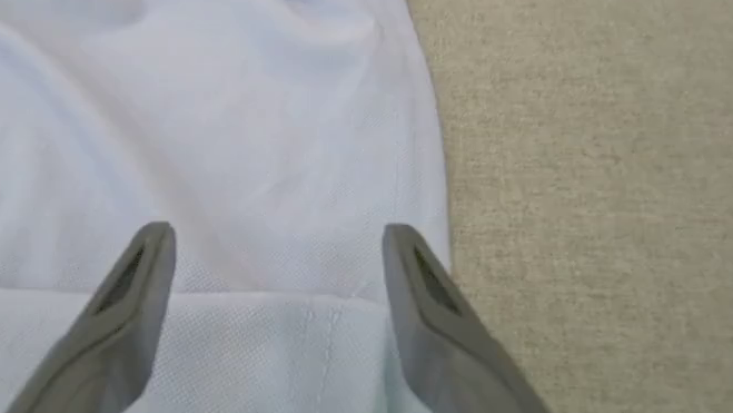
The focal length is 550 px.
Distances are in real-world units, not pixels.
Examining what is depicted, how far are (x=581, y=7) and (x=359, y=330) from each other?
0.168 m

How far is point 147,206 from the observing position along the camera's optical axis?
162 mm

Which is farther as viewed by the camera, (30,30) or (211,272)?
(30,30)

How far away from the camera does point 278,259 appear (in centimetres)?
15.7

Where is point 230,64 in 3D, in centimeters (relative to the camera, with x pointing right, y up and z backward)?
(-5.4, 5.6, -20.9)

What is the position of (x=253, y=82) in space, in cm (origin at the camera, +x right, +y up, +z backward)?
(-4.3, 4.7, -20.2)

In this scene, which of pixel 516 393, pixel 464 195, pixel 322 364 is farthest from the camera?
pixel 464 195

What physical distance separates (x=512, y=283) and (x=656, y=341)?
35 millimetres

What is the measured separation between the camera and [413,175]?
0.174 meters

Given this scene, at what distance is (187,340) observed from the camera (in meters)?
0.140

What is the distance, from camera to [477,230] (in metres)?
0.165

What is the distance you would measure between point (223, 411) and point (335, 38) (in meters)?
0.139

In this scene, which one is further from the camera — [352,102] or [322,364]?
[352,102]

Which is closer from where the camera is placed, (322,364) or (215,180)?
(322,364)

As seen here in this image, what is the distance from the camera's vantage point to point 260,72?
20.5 cm

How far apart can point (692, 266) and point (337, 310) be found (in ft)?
0.311

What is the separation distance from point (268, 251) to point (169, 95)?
83mm

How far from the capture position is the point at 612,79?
20.3cm

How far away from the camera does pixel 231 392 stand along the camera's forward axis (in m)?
0.135

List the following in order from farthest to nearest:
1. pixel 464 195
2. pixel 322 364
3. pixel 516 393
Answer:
pixel 464 195
pixel 322 364
pixel 516 393

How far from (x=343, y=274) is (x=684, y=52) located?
154 mm

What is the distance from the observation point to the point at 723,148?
184 mm

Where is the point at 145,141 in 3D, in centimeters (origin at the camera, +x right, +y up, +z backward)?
(-7.7, 2.2, -18.3)
